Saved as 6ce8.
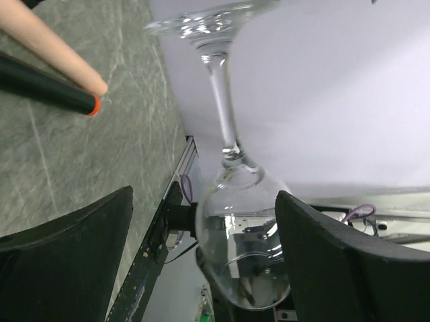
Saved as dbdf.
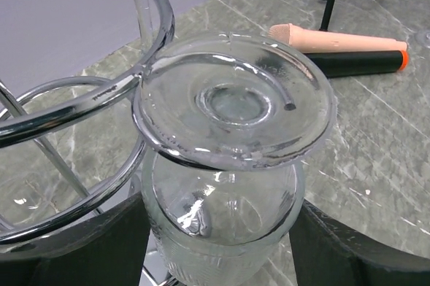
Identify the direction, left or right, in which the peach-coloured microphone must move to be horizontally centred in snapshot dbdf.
left
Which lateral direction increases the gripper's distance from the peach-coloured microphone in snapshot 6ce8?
right
